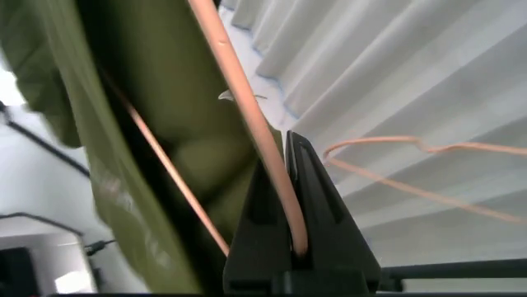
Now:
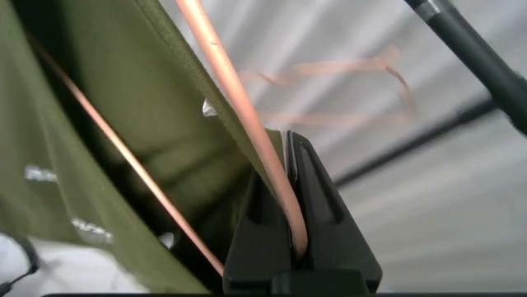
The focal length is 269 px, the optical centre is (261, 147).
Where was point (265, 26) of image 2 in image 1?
[384, 73]
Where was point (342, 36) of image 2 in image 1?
[474, 100]
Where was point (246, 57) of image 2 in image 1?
[354, 98]
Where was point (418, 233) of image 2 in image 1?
out of view
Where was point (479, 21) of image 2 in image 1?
out of view
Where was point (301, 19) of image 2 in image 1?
[428, 73]
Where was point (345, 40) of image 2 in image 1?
[477, 105]
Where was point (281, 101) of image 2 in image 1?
[379, 150]
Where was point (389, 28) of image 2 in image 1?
out of view
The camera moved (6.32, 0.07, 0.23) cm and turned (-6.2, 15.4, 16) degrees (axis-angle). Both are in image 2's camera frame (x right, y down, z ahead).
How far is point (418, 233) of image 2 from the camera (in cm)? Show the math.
Match in image 1: out of view, so can't triangulate
Depth by eye ≈ 111.0 cm
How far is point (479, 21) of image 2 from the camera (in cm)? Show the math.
Match in image 1: out of view, so can't triangulate
Depth by eye ≈ 68.2 cm
